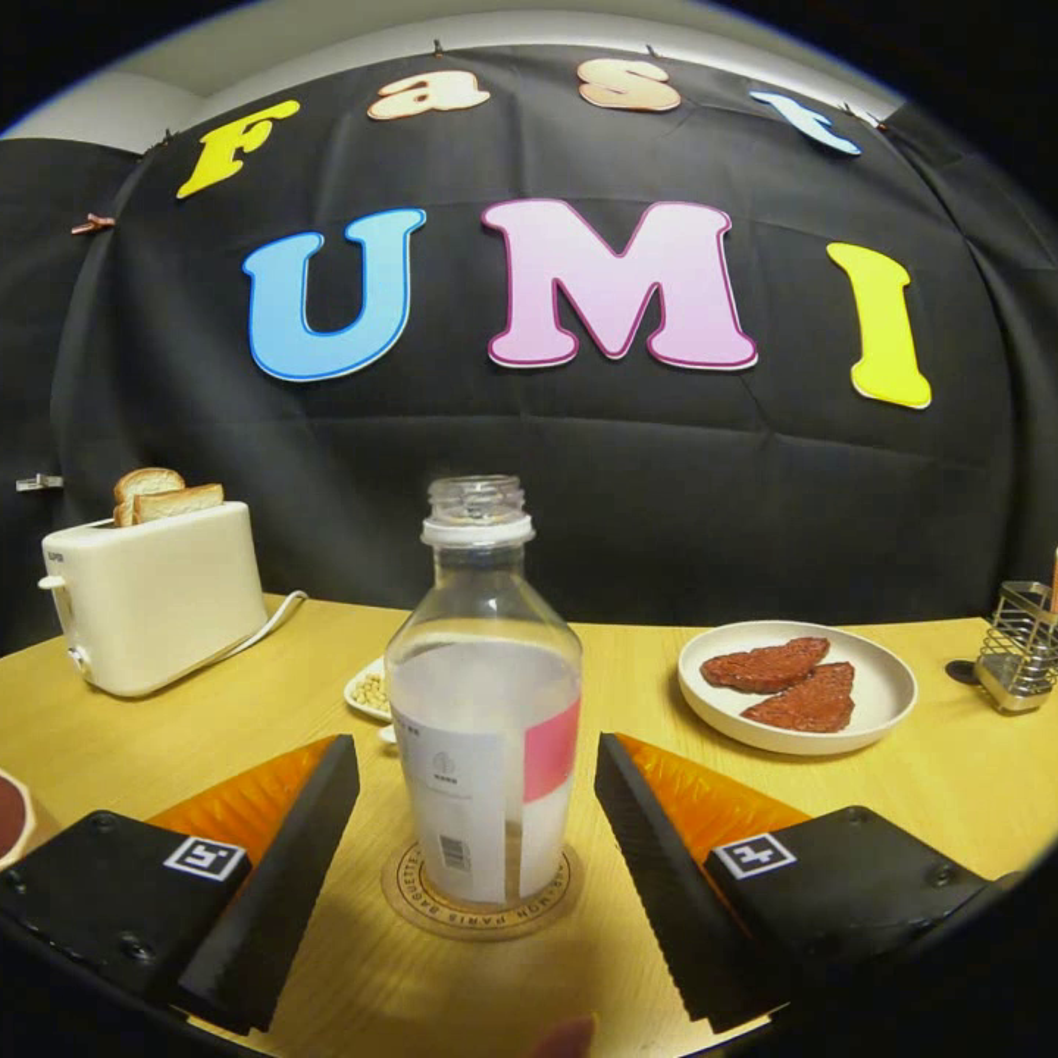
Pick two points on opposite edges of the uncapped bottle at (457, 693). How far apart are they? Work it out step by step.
Physical size ≈ 5.1 cm
Edge pixels: (388, 693), (582, 693)
Size in pixels = 582 − 388 = 194 px
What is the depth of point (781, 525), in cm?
51.9
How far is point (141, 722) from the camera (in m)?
0.293
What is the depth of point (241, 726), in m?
0.296
